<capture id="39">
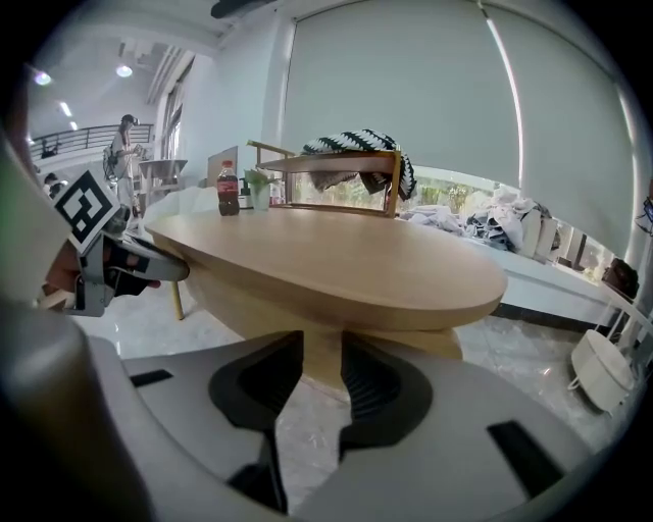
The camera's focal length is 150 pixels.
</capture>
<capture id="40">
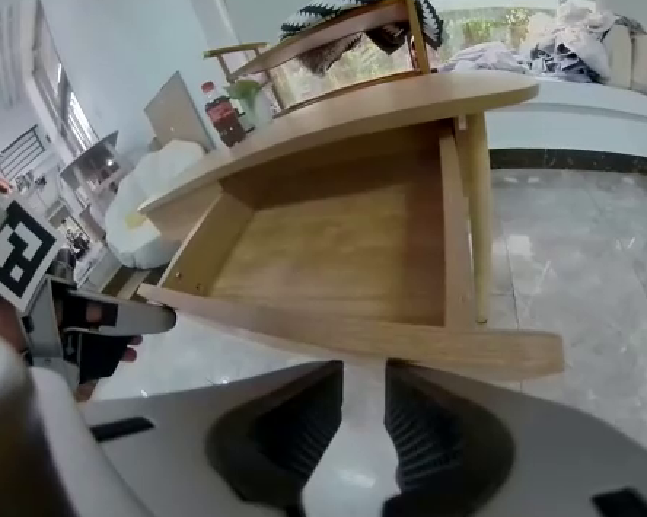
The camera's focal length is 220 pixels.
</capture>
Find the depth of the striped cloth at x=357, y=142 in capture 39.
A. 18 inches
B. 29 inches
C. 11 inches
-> A
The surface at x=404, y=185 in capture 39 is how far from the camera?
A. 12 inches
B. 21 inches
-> B
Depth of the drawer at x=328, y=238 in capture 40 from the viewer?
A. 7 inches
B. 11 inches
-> B
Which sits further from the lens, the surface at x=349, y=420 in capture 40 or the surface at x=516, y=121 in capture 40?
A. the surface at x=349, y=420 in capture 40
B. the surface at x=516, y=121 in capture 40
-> B
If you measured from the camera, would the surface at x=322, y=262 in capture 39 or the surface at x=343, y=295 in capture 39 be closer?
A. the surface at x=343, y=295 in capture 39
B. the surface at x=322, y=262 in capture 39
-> A
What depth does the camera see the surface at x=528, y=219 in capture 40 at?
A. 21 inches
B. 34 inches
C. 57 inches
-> A
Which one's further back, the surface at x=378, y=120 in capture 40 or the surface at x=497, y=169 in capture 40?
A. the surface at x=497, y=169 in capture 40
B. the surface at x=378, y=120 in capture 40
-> A
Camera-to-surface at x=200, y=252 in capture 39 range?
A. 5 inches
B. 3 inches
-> A
